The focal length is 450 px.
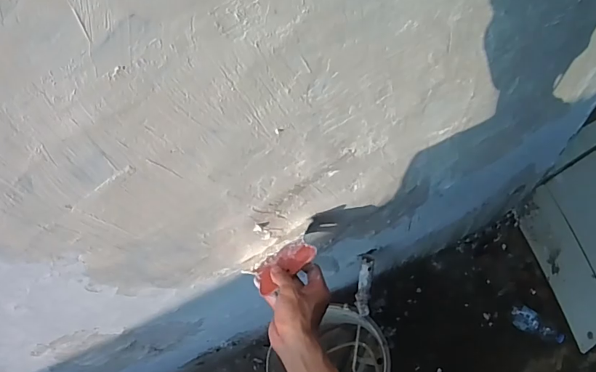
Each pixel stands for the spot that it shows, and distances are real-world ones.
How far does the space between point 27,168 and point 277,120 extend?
0.215 meters

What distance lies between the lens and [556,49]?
1.804 ft

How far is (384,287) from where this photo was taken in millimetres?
1480

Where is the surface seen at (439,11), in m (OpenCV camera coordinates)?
(0.130, -0.160, 0.368)

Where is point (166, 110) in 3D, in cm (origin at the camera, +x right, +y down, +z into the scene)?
(-9.5, -5.7, 31.5)

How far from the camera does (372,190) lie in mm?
654

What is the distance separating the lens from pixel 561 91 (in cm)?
70.1

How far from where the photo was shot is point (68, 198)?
34.1cm

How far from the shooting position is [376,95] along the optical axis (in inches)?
17.40

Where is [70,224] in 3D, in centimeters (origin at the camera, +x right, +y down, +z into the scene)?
(-20.6, 3.1, 36.8)

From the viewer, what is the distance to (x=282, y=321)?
0.505m

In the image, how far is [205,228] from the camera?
51.3 cm

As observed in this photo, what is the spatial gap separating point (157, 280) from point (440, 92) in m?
0.440

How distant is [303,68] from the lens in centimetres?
35.4
